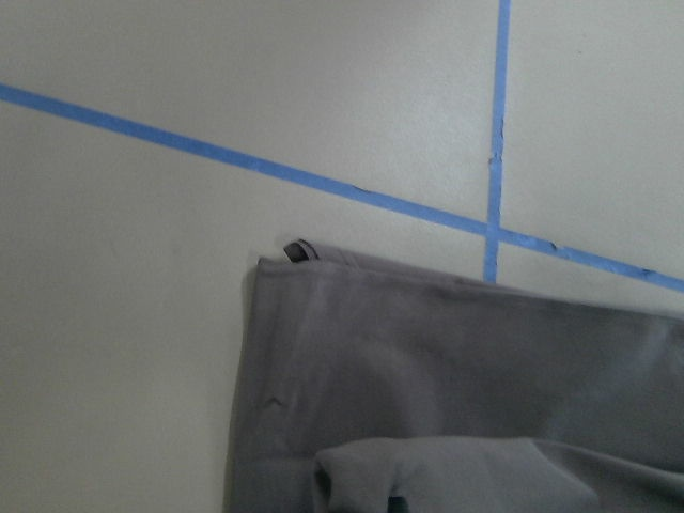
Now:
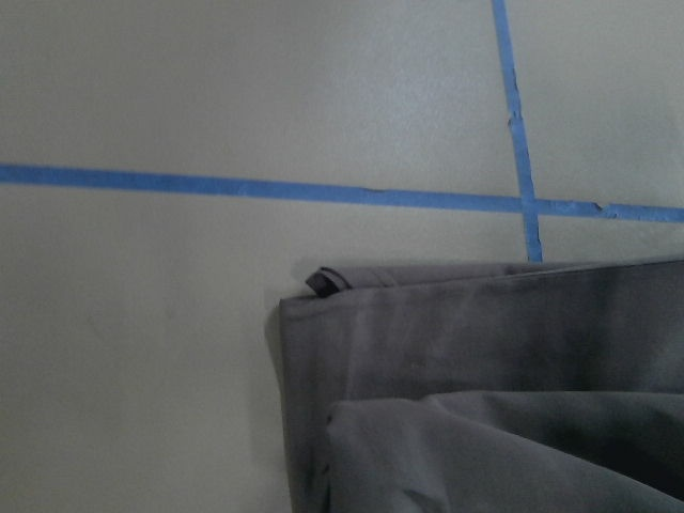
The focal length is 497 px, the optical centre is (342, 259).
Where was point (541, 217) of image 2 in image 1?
[501, 244]
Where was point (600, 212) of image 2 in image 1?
[555, 251]
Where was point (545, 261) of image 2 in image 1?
[498, 281]
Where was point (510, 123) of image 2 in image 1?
[490, 162]
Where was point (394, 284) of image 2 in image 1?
[359, 267]
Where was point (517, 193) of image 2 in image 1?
[485, 220]
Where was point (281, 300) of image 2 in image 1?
[260, 258]
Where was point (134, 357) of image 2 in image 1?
[135, 274]
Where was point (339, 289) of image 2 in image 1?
[309, 258]
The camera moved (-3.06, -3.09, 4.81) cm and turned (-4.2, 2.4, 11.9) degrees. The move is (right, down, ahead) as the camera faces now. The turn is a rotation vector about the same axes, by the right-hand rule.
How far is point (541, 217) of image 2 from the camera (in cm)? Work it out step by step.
Same point in image 1: (501, 244)
Lens distortion: small
Without the rotation = (501, 244) rotated by (4.2, -2.4, -11.9) degrees = (469, 178)
Disparity in x = 469 - 541 = -72 px
Pixels from centre = 469 - 342 = 127 px
Depth = (focal length * move right - pixels from centre * move ahead) / disparity = (497 * (-3.06) - 127 * 4.81) / (-72) = (-1520.82 - 610.87) / (-72) = -2131.69 / (-72) = 29.6 cm
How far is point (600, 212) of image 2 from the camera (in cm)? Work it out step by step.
Same point in image 1: (555, 251)
Lens distortion: small
Without the rotation = (555, 251) rotated by (4.2, -2.4, -11.9) degrees = (522, 174)
Disparity in x = 522 - 600 = -78 px
Pixels from centre = 522 - 342 = 180 px
Depth = (focal length * move right - pixels from centre * move ahead) / disparity = (497 * (-3.06) - 180 * 4.81) / (-78) = (-1520.82 - 865.8) / (-78) = -2386.62 / (-78) = 30.6 cm
